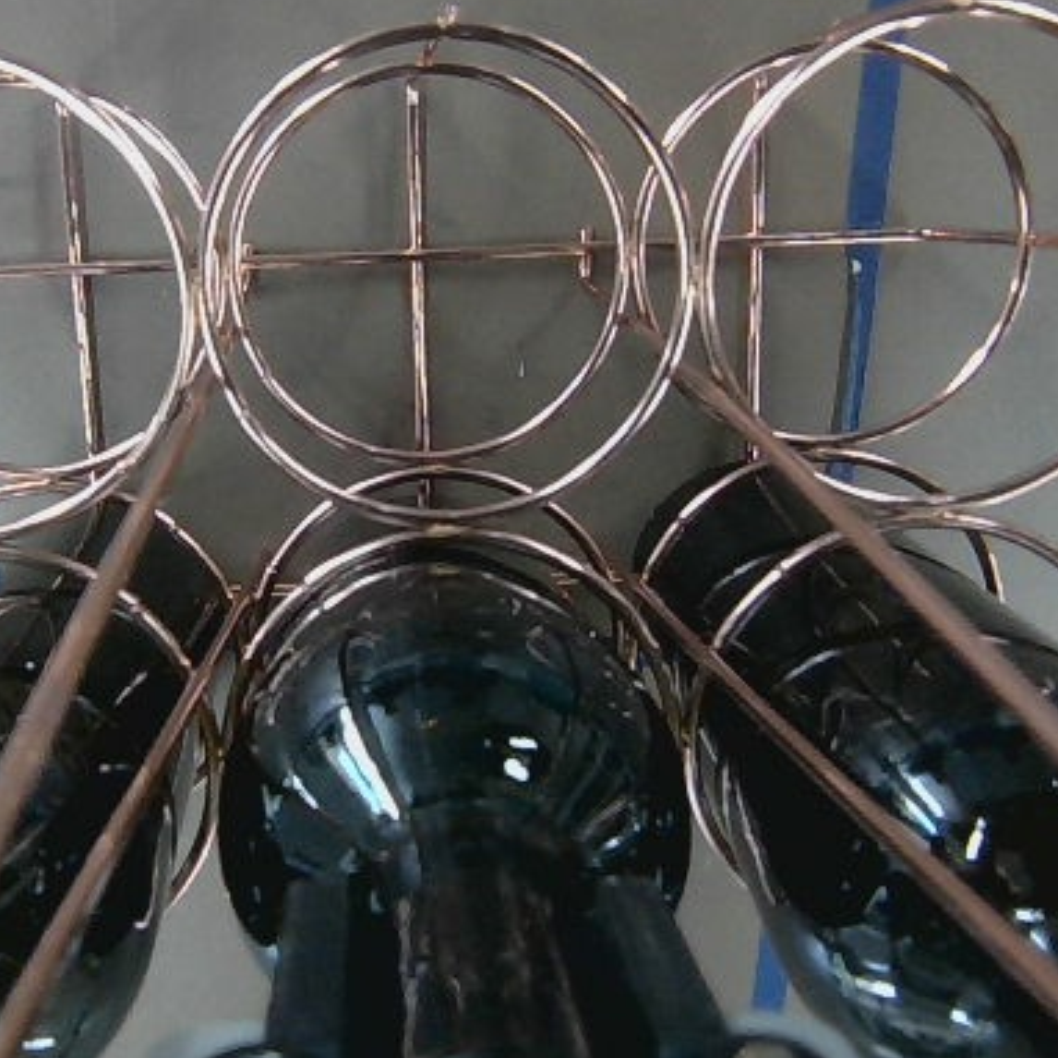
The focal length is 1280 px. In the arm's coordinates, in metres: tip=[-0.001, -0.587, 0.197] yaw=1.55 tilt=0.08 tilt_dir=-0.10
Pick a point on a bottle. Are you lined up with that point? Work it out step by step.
Bottle: pixel (829, 646)
Going straight down, the gripper lands at: (427, 580)
Error right in the image ~ 0.068 m
Error up in the image ~ 0.017 m, ignoring height (the point only appears below the landing spot because of the viewpoint)
Image right, in the arm's axes = (cos(yaw), sin(yaw)) = (cos(1.55), sin(1.55)) = (0.021, 1.000)
Image up, in the arm's axes = (-sin(yaw), cos(yaw)) = (-1.000, 0.021)
Move = error right * image right + error up * image up = 0.068 * (0.021, 1.000) + 0.017 * (-1.000, 0.021) = (-0.016, 0.068) m
Target = tip + move = (-0.001, -0.587) + (-0.016, 0.068) = (-0.017, -0.519) m
Length of the move = sqrt((-0.016)**2 + 0.068**2) = 0.070 m
Lined up (within 0.02 m)? 0.070 >= 0.02, so no
